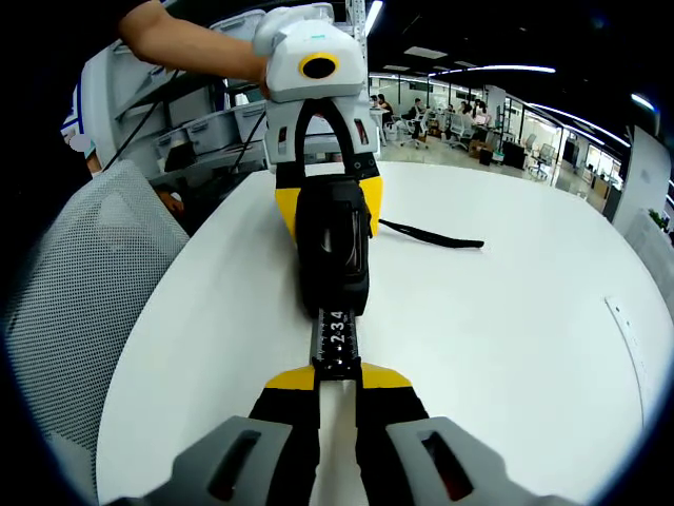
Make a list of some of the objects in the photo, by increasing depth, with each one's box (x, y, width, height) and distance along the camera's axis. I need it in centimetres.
metal shelf: [304, 134, 37, 21]; 85.7 cm
metal shelf: [150, 141, 114, 45]; 87.6 cm
gray plastic bin: [231, 101, 36, 41]; 93.8 cm
gray plastic bin: [154, 128, 35, 31]; 95.9 cm
gray plastic bin: [184, 111, 55, 44]; 97.6 cm
cardboard box: [469, 140, 24, 19]; 336.7 cm
white office chair: [442, 114, 31, 37]; 367.2 cm
white office chair: [400, 109, 30, 40]; 373.4 cm

